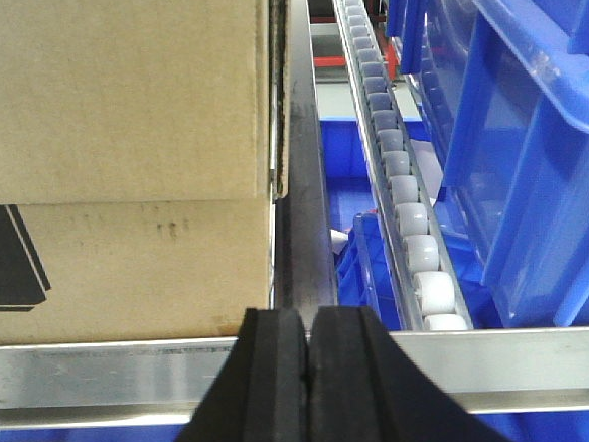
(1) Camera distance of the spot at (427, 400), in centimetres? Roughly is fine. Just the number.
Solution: 8
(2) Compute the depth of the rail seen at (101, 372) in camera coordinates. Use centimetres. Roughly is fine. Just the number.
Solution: 30
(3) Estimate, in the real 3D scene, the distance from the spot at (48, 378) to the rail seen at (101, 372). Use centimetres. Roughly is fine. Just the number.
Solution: 3
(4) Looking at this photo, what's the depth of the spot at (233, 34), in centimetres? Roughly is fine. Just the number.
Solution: 16
